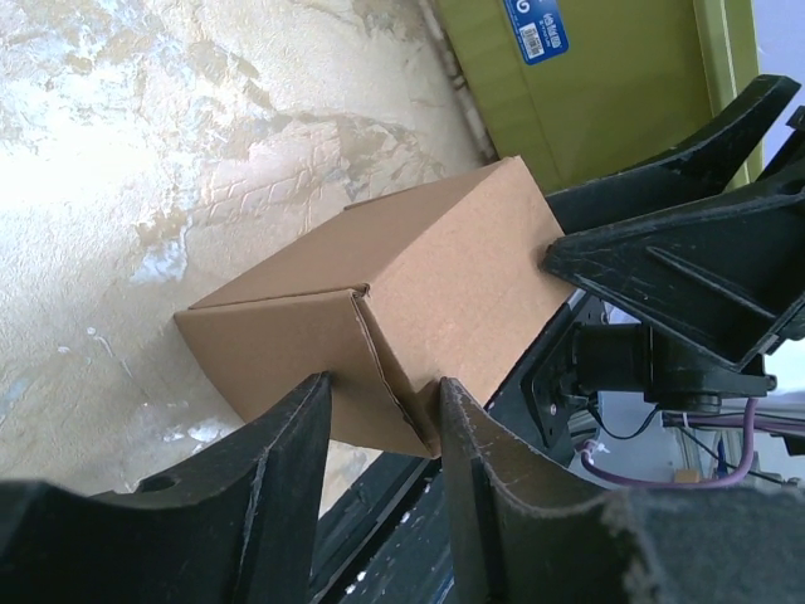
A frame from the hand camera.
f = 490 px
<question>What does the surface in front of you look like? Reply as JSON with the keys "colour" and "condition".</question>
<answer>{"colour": "off-white", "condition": "worn and stained"}</answer>
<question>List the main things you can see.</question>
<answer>I can see a brown cardboard box, black gripper fingers, a green container with a blue label, black equipment and a purple cable.</answer>
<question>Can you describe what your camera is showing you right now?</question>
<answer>A plain brown cardboard box is held at one corner between the black fingers at the bottom of my view, above a pale, worn surface with patches and stains. Another black gripper reaches in from the right and touches the box. A green container with a blue label is at the top, and black equipment and a purple cable are at the lower right.</answer>
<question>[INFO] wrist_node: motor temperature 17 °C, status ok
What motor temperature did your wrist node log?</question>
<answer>The wrist node logged a motor temperature of 17 °C.</answer>
